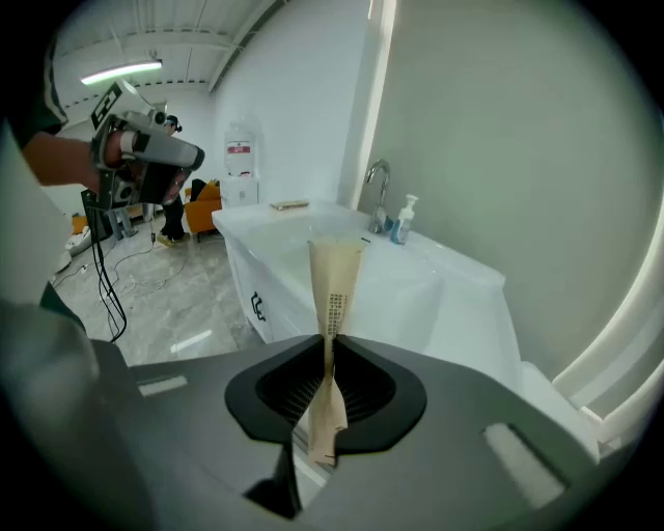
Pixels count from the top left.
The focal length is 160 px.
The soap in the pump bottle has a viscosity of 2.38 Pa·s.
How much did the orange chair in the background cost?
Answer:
Can't tell from the photo
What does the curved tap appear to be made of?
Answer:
Shiny metal, perhaps chrome
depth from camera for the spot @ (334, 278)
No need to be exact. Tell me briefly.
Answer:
Maybe 11 cm.
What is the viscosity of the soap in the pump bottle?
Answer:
2.38 Pa·s
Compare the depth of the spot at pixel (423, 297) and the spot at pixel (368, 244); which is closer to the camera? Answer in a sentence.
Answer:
The spot at pixel (423, 297) is nearer the lens.
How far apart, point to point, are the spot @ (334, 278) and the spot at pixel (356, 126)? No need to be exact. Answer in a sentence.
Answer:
I'd say 78 cm.
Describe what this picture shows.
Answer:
A gripper holds a thin tan item in front of a white washbasin with a mirror, while a person stands in the background of a bright room and another gripper device is held up at the left.
